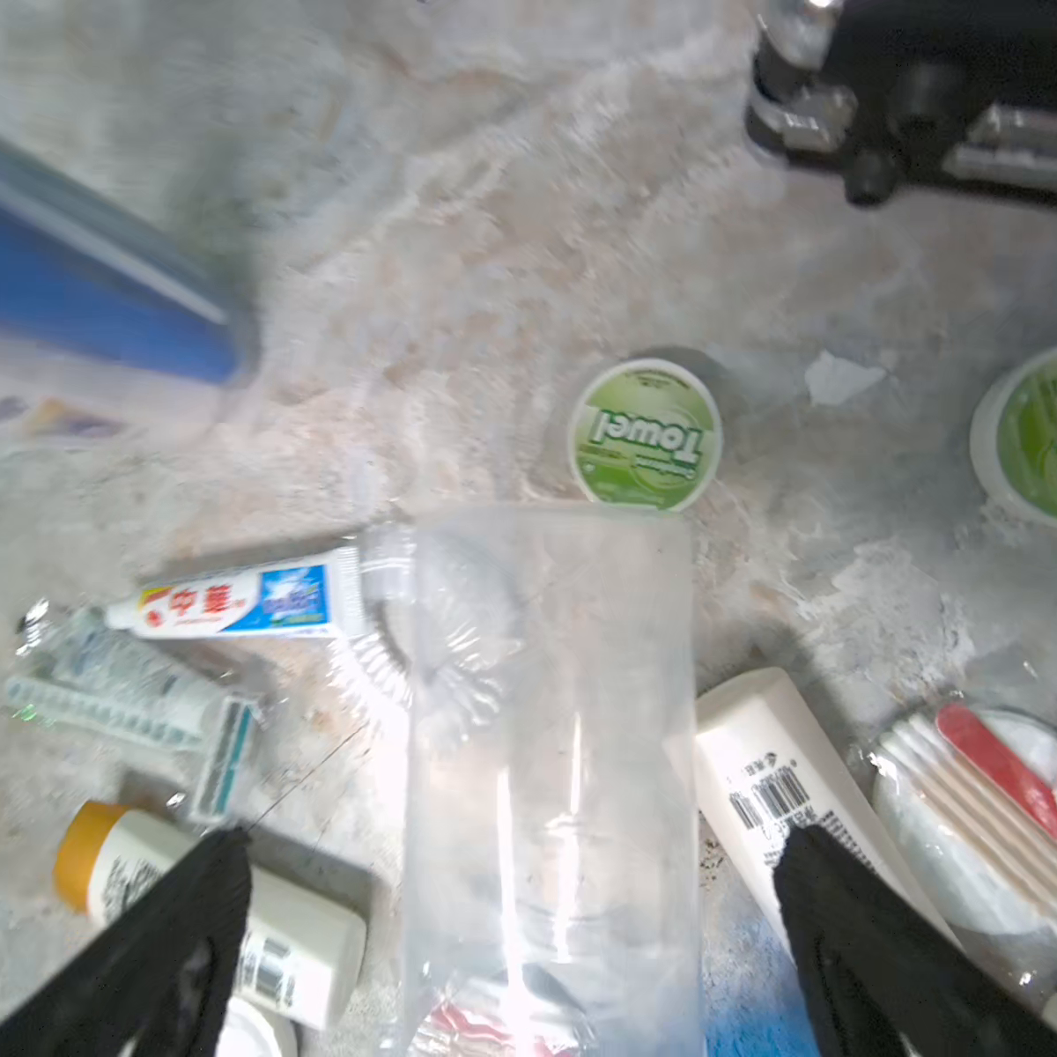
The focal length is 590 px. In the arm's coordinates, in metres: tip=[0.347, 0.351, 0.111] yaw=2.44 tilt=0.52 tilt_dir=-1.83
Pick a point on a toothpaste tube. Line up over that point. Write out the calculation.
Toothpaste tube: pixel (302, 596)
Spot straight below the gripper: (582, 687)
Offset right in the picture ≈ -0.097 m
Offset up in the picture ≈ 0.027 m
Picture right, in the arm's axes = (cos(yaw), sin(yaw)) = (cos(2.44), sin(2.44)) = (-0.764, 0.645)
Picture up, in the arm's axes = (-sin(yaw), cos(yaw)) = (-0.645, -0.764)
Move = offset right * picture right + offset up * picture up = -0.097 * (-0.764, 0.645) + 0.027 * (-0.645, -0.764) = (0.057, -0.083) m
Target = tip + move = (0.347, 0.351) + (0.057, -0.083) = (0.404, 0.268) m
Distance to move = sqrt(0.057^2 + (-0.083)^2) = 0.101 m
Lined up before moving (within 0.02 m)? 0.101 >= 0.02, so no
